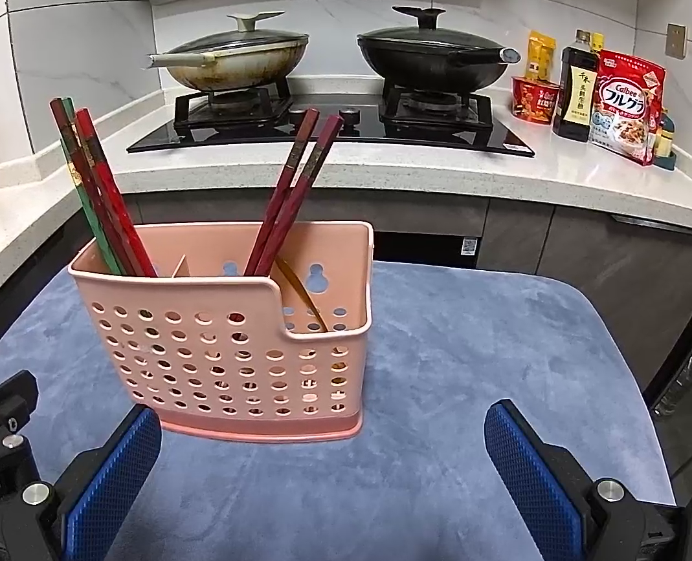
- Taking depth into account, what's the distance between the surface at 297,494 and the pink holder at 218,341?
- The distance is about 120 millimetres.
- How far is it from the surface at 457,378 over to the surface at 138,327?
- Just about 254 millimetres.
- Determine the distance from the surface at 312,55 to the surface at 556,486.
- I get 1138 millimetres.
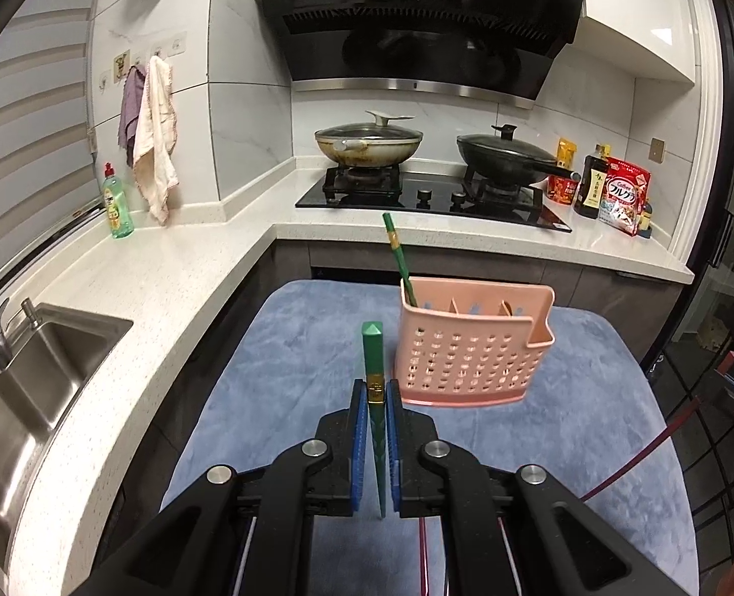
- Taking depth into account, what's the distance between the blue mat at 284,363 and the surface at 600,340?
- The distance is about 554 millimetres.
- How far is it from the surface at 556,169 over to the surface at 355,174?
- Just about 573 millimetres.
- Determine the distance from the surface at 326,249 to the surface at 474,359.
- I get 493 millimetres.
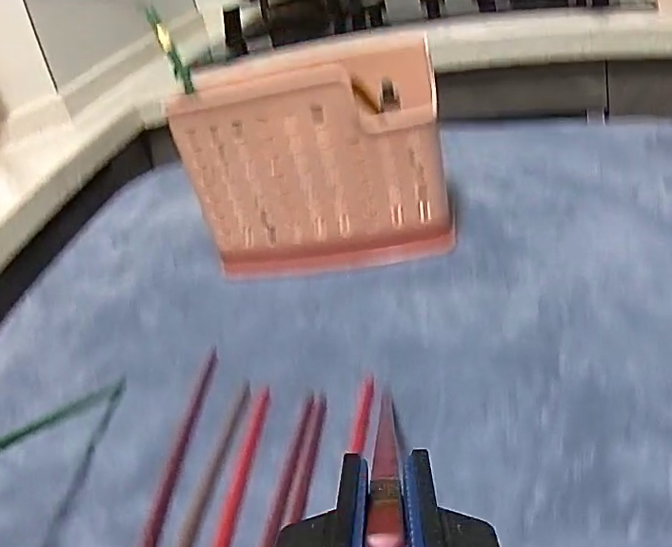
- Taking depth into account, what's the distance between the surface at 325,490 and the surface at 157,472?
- The distance is about 103 millimetres.
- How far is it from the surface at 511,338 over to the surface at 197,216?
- Just about 350 millimetres.
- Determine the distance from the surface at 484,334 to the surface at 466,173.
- I get 216 millimetres.
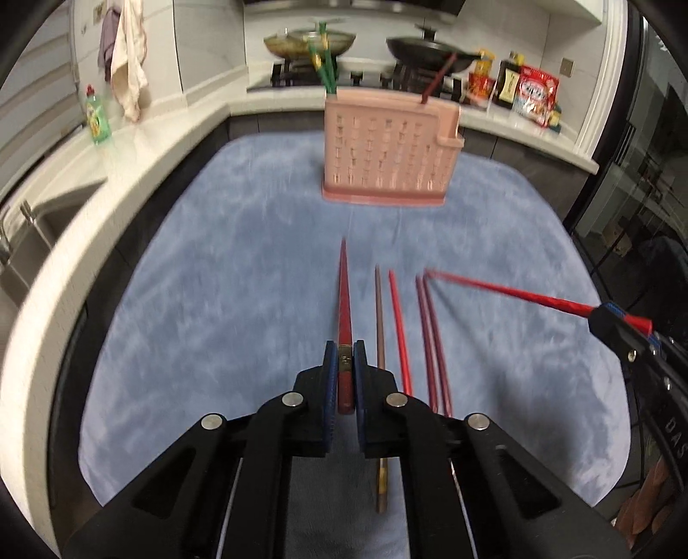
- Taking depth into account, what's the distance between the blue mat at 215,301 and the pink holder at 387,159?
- The distance is about 261 millimetres.
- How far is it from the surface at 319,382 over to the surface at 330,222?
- Just about 261 millimetres.
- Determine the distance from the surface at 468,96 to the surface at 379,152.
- I get 788 millimetres.
